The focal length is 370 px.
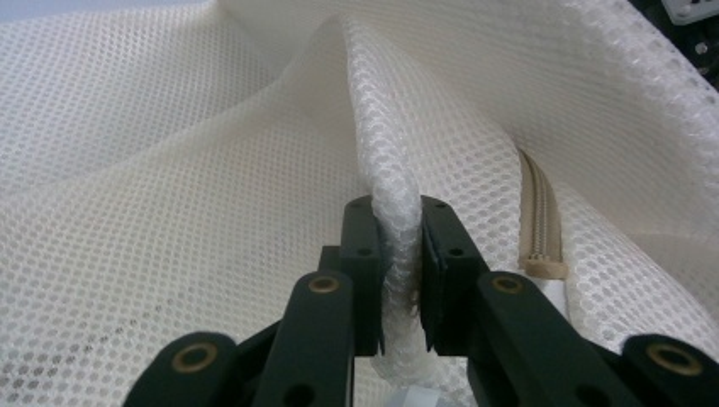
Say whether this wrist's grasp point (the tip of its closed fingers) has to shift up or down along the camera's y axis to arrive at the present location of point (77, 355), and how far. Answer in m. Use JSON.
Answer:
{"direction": "down", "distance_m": 0.054}

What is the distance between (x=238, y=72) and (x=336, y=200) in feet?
0.39

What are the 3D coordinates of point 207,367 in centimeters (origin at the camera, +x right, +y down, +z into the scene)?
(-2.3, 2.5, 5.5)

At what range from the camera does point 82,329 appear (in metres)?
0.16

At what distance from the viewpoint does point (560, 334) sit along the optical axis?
58mm

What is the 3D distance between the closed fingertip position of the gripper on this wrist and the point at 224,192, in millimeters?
129

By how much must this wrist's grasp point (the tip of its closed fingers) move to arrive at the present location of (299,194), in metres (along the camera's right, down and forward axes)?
(-0.045, -0.013, 0.101)

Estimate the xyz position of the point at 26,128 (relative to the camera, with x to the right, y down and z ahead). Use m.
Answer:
(-0.175, -0.040, 0.192)

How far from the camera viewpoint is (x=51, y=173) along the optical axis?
0.19m

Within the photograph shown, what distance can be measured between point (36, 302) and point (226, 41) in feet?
0.62

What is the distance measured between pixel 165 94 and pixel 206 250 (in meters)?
0.11

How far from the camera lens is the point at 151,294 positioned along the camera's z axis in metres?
0.17

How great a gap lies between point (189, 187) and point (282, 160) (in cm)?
5.5

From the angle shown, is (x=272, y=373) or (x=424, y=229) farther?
(x=424, y=229)

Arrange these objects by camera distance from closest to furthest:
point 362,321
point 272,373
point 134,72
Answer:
point 272,373 < point 362,321 < point 134,72

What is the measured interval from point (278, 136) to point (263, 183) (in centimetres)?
3.5

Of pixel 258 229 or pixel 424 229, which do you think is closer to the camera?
pixel 424 229

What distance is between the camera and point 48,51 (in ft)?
0.68

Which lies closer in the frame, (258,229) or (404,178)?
(404,178)

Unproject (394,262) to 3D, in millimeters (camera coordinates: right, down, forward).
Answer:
(9, 15, 95)

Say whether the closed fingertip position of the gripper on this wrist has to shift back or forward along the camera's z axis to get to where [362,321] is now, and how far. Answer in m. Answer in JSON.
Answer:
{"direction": "back", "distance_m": 0.033}

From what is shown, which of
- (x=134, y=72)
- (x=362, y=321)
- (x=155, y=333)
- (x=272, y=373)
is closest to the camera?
(x=272, y=373)

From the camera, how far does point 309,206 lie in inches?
8.34

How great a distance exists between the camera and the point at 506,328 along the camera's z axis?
0.06 m

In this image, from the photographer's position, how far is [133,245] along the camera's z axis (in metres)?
0.18

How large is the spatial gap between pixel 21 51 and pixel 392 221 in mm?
239

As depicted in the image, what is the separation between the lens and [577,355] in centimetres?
5.4
